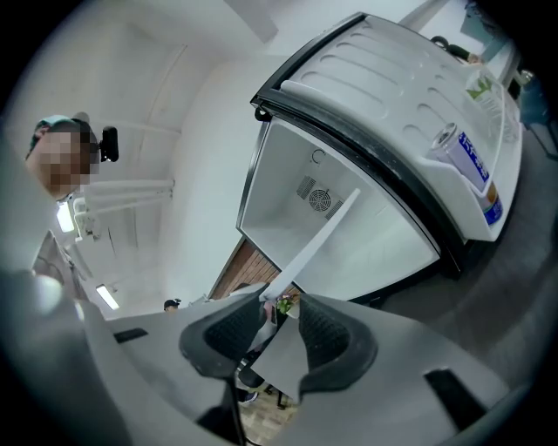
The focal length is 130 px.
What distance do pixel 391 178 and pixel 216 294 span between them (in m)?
2.17

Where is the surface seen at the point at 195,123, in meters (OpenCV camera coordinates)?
(-0.964, -1.187, 1.099)

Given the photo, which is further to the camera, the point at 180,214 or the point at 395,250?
the point at 180,214

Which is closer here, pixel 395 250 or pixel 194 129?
pixel 395 250

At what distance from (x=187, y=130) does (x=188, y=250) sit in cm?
153.2

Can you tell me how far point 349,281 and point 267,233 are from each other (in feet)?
1.08

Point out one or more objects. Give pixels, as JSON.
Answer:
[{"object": "can", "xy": [472, 165]}]

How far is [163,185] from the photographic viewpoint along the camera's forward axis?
1416mm

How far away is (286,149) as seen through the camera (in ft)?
0.98

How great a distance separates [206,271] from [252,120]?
1656mm

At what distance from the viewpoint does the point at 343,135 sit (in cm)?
13.1

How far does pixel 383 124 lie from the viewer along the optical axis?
0.368 feet

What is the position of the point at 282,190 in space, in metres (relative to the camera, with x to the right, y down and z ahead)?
(0.008, -0.138, 0.473)

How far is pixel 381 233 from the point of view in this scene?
36.8 cm

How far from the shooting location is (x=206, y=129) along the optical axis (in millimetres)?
1043

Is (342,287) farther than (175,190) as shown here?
No

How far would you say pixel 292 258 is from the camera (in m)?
0.47

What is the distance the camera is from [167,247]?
184.0 cm
